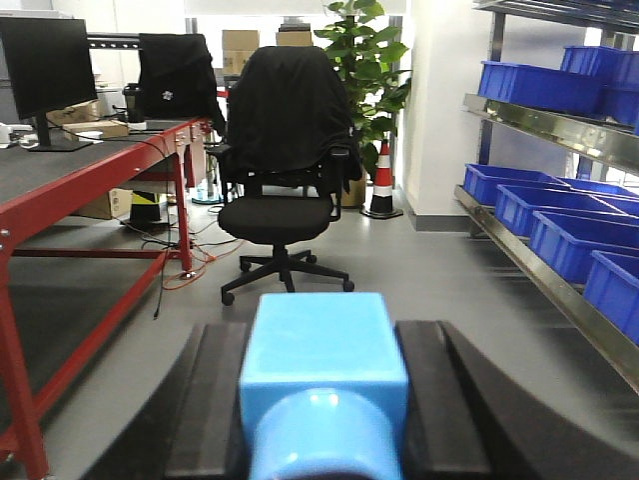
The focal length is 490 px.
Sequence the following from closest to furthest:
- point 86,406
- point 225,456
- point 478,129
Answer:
point 225,456 → point 86,406 → point 478,129

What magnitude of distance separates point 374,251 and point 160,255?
1.163m

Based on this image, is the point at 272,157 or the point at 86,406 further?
the point at 272,157

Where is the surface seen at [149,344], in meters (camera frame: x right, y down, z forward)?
(-0.666, 0.476, 1.965)

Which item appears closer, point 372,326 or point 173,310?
point 372,326

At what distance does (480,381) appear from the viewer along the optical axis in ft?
0.273

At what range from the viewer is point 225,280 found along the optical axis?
246.8 cm

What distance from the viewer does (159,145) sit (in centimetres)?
208.9

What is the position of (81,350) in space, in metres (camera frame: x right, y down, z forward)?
(-0.807, 0.432, 1.702)

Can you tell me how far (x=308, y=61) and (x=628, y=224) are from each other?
1.503 m

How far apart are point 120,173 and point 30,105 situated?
350 millimetres

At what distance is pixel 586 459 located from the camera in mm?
64

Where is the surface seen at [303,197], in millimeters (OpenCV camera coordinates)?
(-71, -126, 2344)

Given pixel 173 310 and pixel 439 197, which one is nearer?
pixel 173 310

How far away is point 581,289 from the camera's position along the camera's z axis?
1.640 meters

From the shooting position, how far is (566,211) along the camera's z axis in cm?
208.3

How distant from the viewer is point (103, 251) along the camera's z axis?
2.498 m

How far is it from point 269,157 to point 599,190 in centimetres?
177.1

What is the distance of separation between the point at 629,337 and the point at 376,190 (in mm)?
2130

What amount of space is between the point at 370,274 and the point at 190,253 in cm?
97.8

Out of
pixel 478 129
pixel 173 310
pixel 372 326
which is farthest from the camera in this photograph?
pixel 478 129

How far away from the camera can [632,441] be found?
1497 mm

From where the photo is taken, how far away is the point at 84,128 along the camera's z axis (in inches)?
79.78
